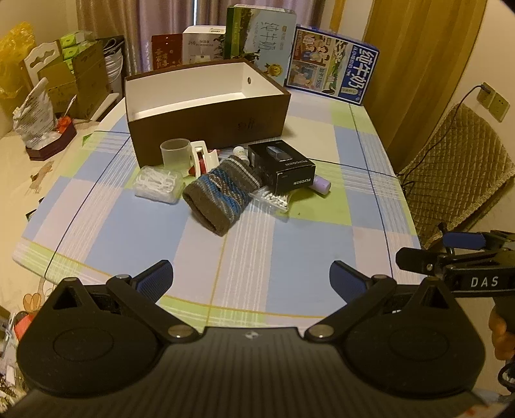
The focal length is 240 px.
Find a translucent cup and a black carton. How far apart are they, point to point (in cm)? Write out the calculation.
Translucent cup: pixel (176, 151), depth ≈ 40.4 cm
Black carton: pixel (277, 163), depth ≈ 40.9 cm
Gap across the image ≈ 18.0 cm
Depth gap = 40.9 − 40.4 = 0.5 cm
Total distance = √(gap across the image² + depth gap²) = √(18.0² + 0.5²) = 18.0 cm
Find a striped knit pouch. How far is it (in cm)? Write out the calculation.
Position in the image: (219, 196)
Edges: (202, 175), (243, 209)
Apparent span = √((243 − 202)² + (209 − 175)²) = 53 px
Real span ≈ 9.1 cm
Depth = focal length × real span ÷ apparent span = 240 × 9.1 ÷ 53 = 41.2 cm
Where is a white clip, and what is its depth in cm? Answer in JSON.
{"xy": [211, 161], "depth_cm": 43.4}
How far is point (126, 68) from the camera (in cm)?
141.8
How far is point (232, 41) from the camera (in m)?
0.603
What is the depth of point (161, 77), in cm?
53.8
